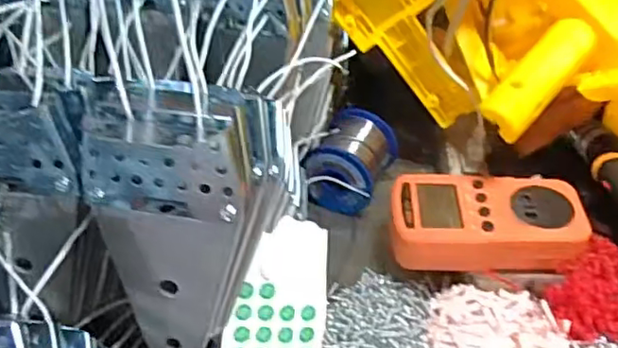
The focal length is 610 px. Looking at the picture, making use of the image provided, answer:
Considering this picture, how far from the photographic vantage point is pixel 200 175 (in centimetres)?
25.3

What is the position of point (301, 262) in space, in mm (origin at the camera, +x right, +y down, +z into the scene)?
(-4, 53, 365)

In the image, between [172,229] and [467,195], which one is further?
[467,195]

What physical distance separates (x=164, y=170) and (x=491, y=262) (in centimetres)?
24.3

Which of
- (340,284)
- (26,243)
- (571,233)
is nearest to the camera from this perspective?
(26,243)

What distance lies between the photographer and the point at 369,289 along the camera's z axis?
0.428 m

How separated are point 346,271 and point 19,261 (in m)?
0.233

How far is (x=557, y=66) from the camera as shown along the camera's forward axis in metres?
0.403

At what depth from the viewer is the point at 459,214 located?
410 mm

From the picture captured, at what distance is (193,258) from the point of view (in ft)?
0.897

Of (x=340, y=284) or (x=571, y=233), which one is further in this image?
(x=340, y=284)

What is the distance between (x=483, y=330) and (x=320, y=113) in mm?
205

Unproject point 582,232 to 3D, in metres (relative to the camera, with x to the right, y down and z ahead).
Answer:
(0.180, 0.038, 0.401)

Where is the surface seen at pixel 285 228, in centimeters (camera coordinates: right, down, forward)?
(-1.4, 3.3, 36.5)

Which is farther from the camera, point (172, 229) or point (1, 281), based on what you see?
point (1, 281)

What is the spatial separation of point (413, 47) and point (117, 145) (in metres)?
0.285

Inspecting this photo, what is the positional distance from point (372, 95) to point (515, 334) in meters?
0.258

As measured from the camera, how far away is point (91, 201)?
10.67 inches

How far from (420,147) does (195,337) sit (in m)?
0.328

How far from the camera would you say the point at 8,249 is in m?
0.291

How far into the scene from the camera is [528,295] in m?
0.422

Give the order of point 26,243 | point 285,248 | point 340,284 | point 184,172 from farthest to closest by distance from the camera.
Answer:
point 340,284, point 285,248, point 26,243, point 184,172

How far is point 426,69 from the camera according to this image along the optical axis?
18.96 inches
